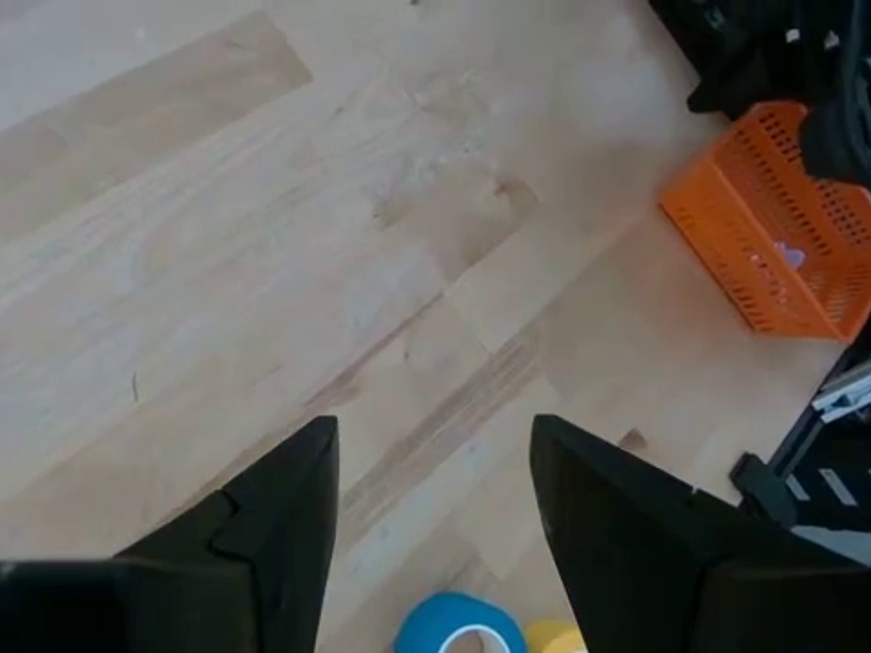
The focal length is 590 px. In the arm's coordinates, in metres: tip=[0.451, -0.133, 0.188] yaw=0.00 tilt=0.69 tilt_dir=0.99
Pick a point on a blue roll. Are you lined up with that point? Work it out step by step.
Blue roll: pixel (458, 624)
Spot straight below the gripper: (236, 450)
Error right in the image ≈ 0.101 m
Error up in the image ≈ -0.081 m
Image right, in the arm's axes = (cos(yaw), sin(yaw)) = (cos(0.00), sin(0.00)) = (1.000, 0.000)
Image up, in the arm's axes = (-sin(yaw), cos(yaw)) = (0.000, 1.000)
Move = error right · image right + error up · image up = 0.101 · (1.000, 0.000) + (-0.081) · (0.000, 1.000) = (0.101, -0.081) m
Goal = tip + move = (0.451, -0.133) + (0.101, -0.081) = (0.552, -0.214) m
Distance to move = √(0.101² + (-0.081)²) = 0.129 m
Lined up (within 0.02 m)? 0.129 ≥ 0.02, so no
